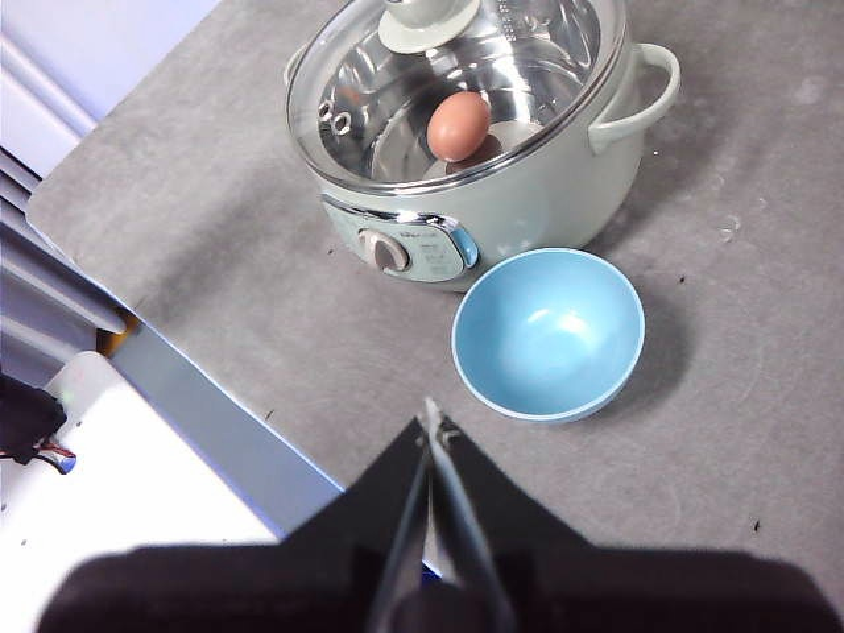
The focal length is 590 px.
<question>Is the egg at (458, 125) sitting left or right of the fingertips? Tell me briefly.</question>
<answer>For the egg at (458, 125), it's right.</answer>
<question>Where does the lid at (534, 56) sit relative to the end effector, in its frame, along all three axes? (in millimeters) Tell me briefly.</question>
<answer>Roughly 78 mm right, 92 mm up and 377 mm forward.</answer>
<question>how far ahead along the gripper direction is the egg at (458, 125)
(in millimeters) Tell me briefly.</question>
<answer>345 mm along the approach axis.</answer>
<question>Do you know how far the fingertips are from the small blue bowl-shaped plate at (549, 329)? (in millimeters) Tell me briefly.</question>
<answer>The small blue bowl-shaped plate at (549, 329) is 301 mm away.</answer>
